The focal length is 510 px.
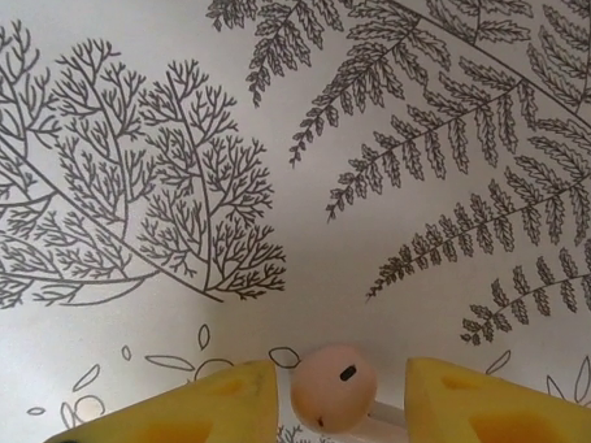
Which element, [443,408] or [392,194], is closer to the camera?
[443,408]

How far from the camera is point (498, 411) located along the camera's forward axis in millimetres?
71

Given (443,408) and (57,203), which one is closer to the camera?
(443,408)

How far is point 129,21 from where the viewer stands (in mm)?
90

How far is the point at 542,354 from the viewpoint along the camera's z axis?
0.10 metres

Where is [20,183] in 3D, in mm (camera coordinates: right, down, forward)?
(-50, -7, 95)

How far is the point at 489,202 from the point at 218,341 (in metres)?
0.06

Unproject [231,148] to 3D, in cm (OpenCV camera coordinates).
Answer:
(-1.2, -1.4, 9.5)

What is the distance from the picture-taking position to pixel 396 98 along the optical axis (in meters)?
0.09

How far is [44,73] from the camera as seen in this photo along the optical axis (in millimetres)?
92

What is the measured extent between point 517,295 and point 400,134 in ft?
0.14

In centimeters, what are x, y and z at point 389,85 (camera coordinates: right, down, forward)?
(1.8, -2.6, 9.3)

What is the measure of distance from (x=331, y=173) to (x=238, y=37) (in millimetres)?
30

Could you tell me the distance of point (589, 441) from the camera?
61 mm

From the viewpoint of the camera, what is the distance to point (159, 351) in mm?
103

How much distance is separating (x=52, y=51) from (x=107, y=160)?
0.02m

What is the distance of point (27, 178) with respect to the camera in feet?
0.31

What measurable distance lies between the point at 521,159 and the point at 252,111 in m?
0.05

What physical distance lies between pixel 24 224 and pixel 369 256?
0.212 feet

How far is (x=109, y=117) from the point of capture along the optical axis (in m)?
0.09

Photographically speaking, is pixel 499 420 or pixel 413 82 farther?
pixel 413 82
